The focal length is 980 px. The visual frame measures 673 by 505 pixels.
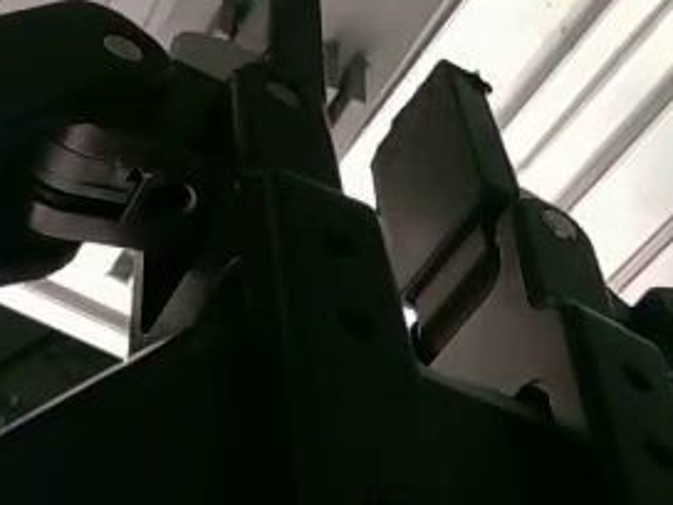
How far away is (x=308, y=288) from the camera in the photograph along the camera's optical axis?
3.38 inches

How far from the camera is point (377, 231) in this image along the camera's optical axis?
0.098 m

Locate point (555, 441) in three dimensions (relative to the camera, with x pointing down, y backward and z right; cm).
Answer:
(1.7, -9.6, 2.0)

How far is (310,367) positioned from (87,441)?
0.018m

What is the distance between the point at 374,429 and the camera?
7.7 centimetres

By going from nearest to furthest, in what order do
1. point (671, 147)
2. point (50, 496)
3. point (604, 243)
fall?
1. point (50, 496)
2. point (671, 147)
3. point (604, 243)

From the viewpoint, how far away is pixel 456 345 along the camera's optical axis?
0.125 metres

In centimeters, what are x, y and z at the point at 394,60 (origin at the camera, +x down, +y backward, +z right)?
(-6.1, -30.9, 1.8)

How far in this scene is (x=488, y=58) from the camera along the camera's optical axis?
12.45 inches

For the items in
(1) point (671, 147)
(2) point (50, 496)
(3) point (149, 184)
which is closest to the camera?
(2) point (50, 496)

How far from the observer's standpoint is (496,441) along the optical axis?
9.2 cm

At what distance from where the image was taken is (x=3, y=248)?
0.103m

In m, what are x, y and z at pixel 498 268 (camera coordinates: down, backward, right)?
(0.002, -0.124, 0.020)

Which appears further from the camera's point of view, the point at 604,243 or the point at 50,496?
the point at 604,243

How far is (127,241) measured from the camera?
0.367ft

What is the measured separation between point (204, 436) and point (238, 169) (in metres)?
0.035

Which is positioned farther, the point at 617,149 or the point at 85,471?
the point at 617,149

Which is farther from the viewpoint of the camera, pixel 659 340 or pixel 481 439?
pixel 659 340

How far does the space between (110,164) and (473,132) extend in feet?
0.183

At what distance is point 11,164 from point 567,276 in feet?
0.214

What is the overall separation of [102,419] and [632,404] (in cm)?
4.9

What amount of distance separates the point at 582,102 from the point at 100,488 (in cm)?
28.1

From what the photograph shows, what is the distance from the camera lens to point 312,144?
11.3cm
